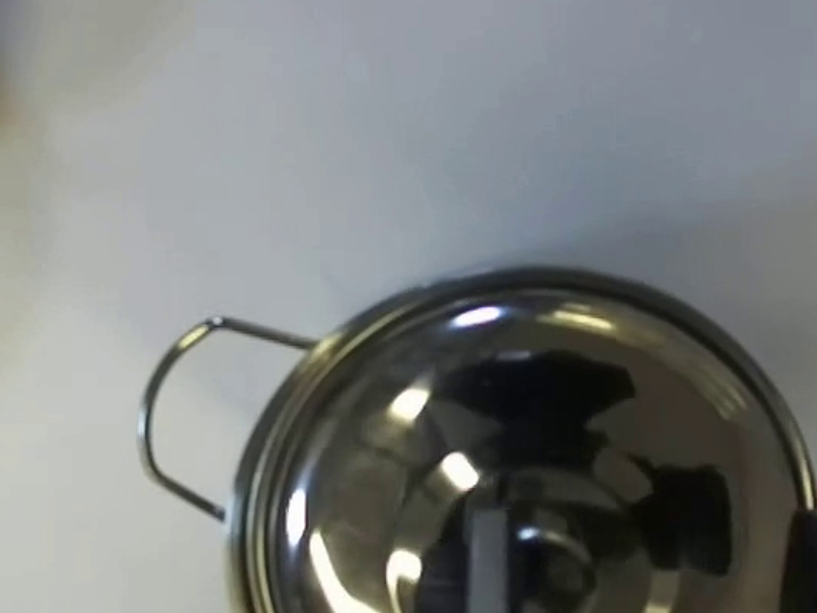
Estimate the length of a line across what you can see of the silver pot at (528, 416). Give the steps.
Actual span ~ 8.8 cm
Edge pixels: (224, 529), (791, 517)
Span in the image = sqrt((791 - 224)**2 + (529 - 517)**2) = 567 px
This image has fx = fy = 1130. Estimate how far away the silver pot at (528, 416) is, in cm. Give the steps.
Depth = focal length * actual span / span in the image = 1130 * 8.8 / 567 = 17.5 cm
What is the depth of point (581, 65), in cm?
23.3
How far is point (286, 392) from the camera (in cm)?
17.3
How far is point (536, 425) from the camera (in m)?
0.172
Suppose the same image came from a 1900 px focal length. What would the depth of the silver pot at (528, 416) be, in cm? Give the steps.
Depth = focal length * actual span / span in the image = 1900 * 8.8 / 567 = 29.5 cm
